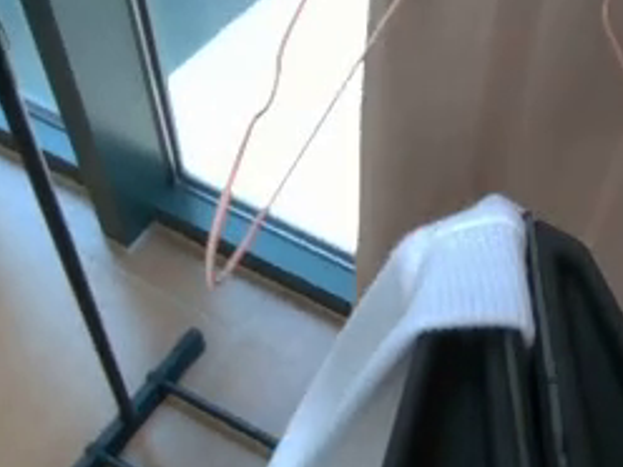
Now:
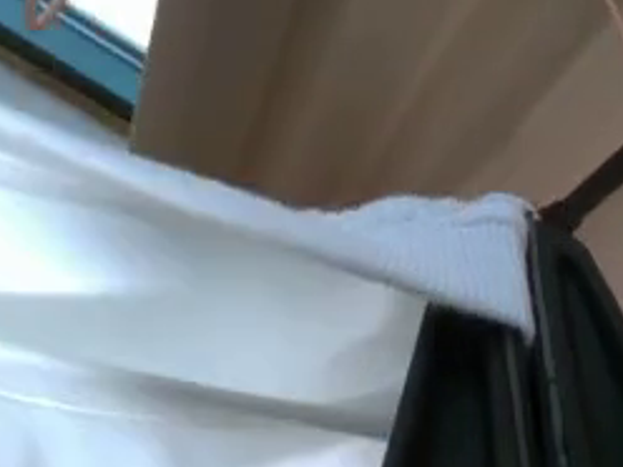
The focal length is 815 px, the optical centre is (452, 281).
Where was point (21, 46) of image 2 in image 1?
[272, 273]
